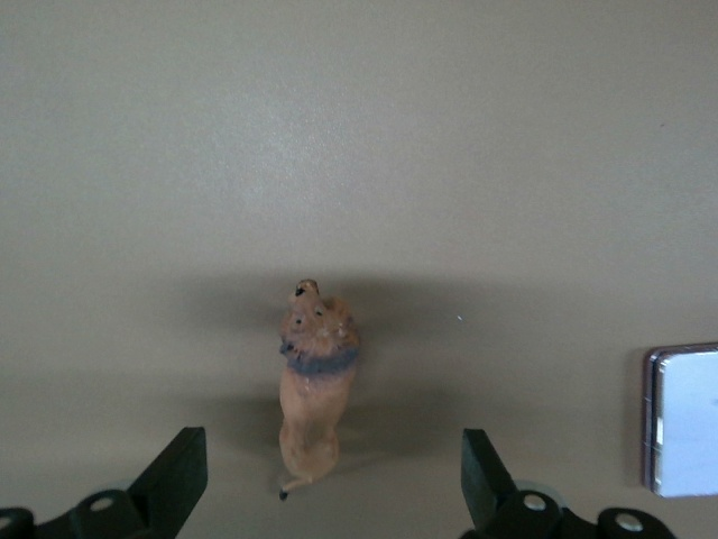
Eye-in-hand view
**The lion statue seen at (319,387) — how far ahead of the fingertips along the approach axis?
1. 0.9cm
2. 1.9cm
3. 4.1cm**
2

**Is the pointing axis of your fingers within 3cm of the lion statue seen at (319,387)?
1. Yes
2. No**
1

